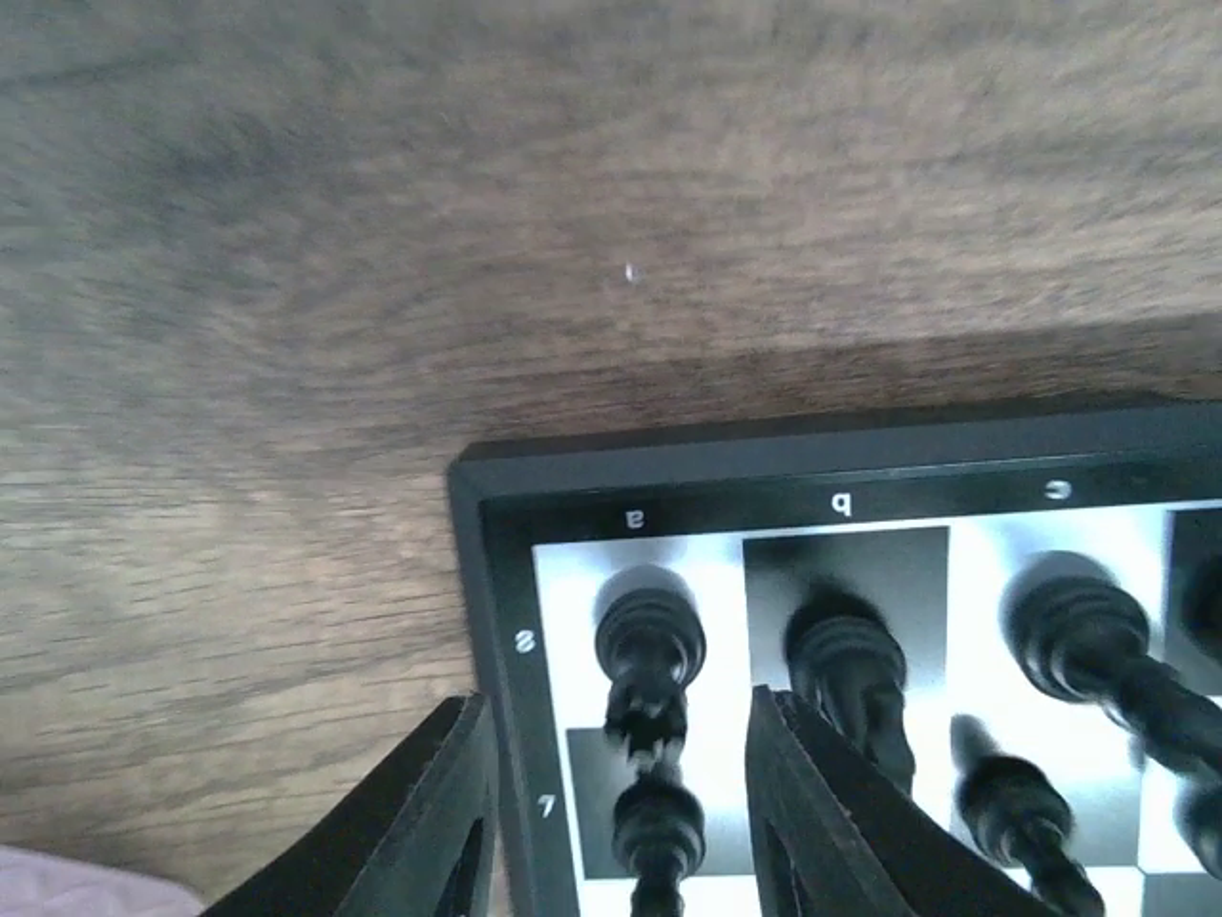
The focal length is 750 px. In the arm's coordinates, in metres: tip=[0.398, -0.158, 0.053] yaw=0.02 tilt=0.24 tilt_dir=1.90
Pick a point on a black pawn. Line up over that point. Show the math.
Black pawn: at (1016, 816)
Spot straight below the gripper: (628, 701)
Offset right in the picture ≈ 0.060 m
Offset up in the picture ≈ -0.026 m
Picture right, in the arm's axes = (cos(yaw), sin(yaw)) = (cos(0.02), sin(0.02)) = (1.000, 0.020)
Picture up, in the arm's axes = (-sin(yaw), cos(yaw)) = (-0.020, 1.000)
Move = offset right * picture right + offset up * picture up = 0.060 * (1.000, 0.020) + (-0.026) * (-0.020, 1.000) = (0.061, -0.025) m
New position = tip + move = (0.398, -0.158) + (0.061, -0.025) = (0.459, -0.183) m
Distance to move = sqrt(0.061^2 + (-0.025)^2) = 0.066 m
Lined up before the move (within 0.02 m)? 0.066 >= 0.02, so no
